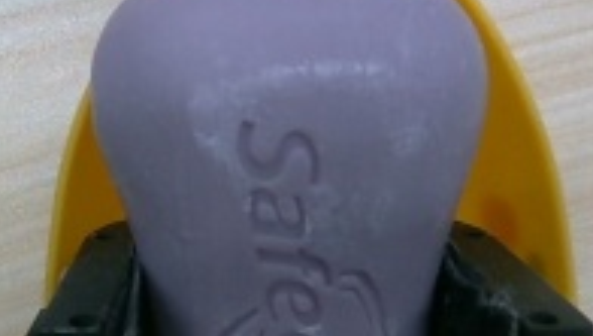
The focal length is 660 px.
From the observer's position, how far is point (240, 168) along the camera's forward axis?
0.225 feet

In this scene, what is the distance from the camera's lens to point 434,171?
0.07 meters

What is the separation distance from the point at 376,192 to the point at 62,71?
9.8cm

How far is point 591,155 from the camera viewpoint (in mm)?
158

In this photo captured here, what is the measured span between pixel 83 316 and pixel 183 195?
0.02 metres

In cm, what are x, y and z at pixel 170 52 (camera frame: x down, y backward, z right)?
(-1.2, -6.9, -1.3)

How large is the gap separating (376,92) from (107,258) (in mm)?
40

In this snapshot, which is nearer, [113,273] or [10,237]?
[113,273]

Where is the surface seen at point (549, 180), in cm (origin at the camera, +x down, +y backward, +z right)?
(0.3, -15.3, 5.6)

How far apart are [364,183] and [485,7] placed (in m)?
0.10

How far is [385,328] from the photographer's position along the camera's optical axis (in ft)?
0.25

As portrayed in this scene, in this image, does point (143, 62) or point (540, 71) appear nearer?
point (143, 62)

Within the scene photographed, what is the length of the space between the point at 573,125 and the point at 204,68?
0.376ft

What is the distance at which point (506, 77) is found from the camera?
6.02 inches

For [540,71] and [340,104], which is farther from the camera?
[540,71]

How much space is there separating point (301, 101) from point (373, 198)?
13 mm

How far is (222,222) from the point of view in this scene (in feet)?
0.23

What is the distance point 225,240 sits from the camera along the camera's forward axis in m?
0.07

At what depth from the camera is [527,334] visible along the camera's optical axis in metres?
0.07

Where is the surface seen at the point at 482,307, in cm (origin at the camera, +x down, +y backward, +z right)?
(1.6, -7.7, 2.1)

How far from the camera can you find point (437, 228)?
0.259 ft
